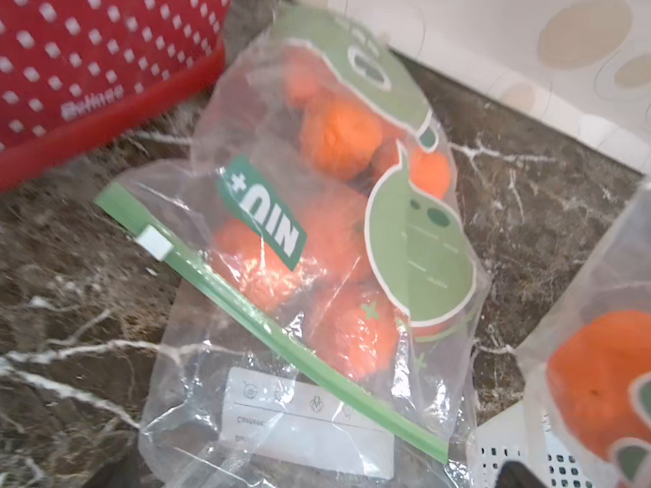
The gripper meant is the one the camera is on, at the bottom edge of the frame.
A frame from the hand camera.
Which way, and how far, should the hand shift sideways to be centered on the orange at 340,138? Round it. right: 2cm
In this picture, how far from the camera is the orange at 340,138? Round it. 30cm
